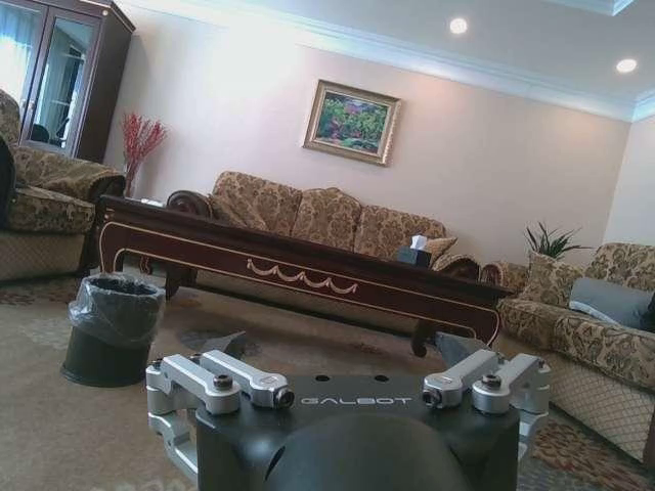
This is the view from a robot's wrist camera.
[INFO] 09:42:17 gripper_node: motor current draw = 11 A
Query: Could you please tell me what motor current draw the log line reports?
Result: 11 A
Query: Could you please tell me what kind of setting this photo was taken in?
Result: It looks like a living room or lounge area.
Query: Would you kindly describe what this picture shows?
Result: A robot gripper faces a room with patterned sofas, a long dark wooden table with a tissue box on it, a dark bin with a clear plastic liner, and a framed painting on the wall.
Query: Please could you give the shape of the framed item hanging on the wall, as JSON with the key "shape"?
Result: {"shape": "rectangle"}
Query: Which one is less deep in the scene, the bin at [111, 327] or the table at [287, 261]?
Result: the bin
